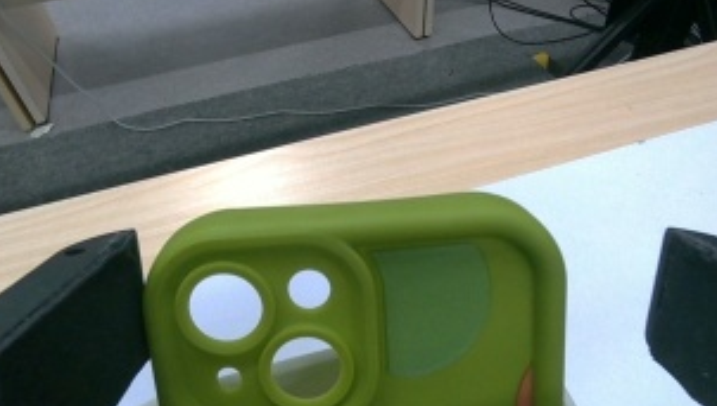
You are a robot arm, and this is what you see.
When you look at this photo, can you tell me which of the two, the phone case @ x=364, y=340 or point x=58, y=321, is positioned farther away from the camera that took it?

The phone case @ x=364, y=340

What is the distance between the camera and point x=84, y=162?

1322 mm

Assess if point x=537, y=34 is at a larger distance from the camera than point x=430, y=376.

Yes

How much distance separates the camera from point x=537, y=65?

1532 mm

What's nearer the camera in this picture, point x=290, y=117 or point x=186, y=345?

Point x=186, y=345

